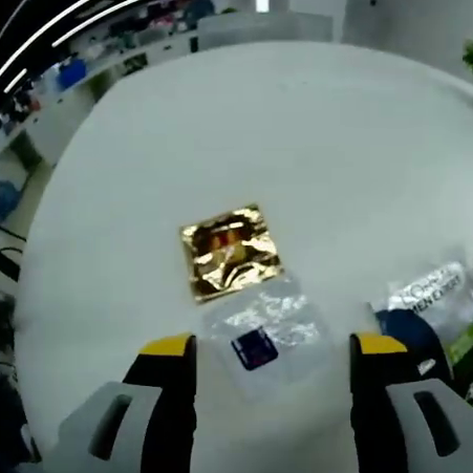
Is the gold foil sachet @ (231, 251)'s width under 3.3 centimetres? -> no
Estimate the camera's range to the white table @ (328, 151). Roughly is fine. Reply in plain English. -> 21 centimetres or so.
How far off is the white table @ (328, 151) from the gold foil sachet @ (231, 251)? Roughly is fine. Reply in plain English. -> My estimate is 14 centimetres.
